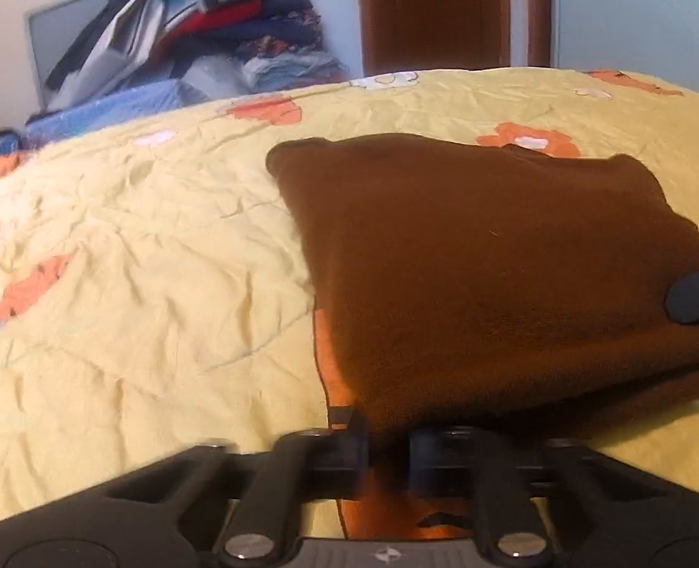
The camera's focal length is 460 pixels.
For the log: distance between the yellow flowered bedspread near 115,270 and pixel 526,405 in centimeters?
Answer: about 25.5 cm
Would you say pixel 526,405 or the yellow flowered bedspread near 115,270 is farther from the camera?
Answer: the yellow flowered bedspread near 115,270
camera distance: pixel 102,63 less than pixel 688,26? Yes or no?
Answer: no
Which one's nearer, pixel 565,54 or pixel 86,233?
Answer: pixel 86,233
